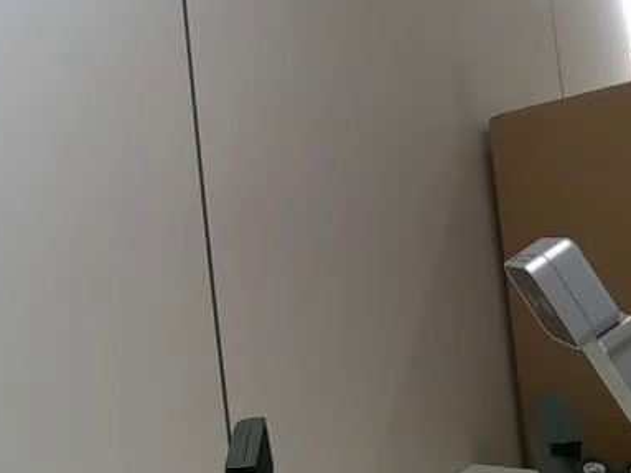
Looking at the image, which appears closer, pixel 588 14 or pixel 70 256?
pixel 70 256

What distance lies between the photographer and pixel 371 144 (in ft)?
2.640

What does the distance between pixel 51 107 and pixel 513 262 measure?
1.237 ft

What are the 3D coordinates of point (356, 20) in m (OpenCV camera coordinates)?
(0.052, -0.271, 0.803)

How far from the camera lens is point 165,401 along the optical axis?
55.5 cm

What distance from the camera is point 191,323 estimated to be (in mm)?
582

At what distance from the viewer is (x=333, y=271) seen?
2.392ft

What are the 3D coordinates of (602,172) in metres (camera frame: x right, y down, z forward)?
(0.418, -0.093, 0.909)

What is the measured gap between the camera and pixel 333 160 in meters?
0.746

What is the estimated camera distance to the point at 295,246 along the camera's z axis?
687mm

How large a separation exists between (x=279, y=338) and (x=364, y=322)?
0.461 feet

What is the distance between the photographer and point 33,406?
47.3 centimetres

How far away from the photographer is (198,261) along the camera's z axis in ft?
1.946

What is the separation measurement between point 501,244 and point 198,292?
0.617 m

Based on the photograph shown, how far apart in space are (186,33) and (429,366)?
515 millimetres

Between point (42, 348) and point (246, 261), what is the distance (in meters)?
0.206

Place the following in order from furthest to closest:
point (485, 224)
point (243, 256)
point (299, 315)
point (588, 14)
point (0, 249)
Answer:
point (588, 14)
point (485, 224)
point (299, 315)
point (243, 256)
point (0, 249)

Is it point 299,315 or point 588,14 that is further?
point 588,14

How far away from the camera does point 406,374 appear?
81.6cm

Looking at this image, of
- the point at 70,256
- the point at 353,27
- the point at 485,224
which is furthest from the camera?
the point at 485,224

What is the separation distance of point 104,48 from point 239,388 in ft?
1.049

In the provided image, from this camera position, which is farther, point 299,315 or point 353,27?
point 353,27

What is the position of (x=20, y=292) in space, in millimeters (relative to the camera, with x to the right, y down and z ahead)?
(-205, 39, 475)
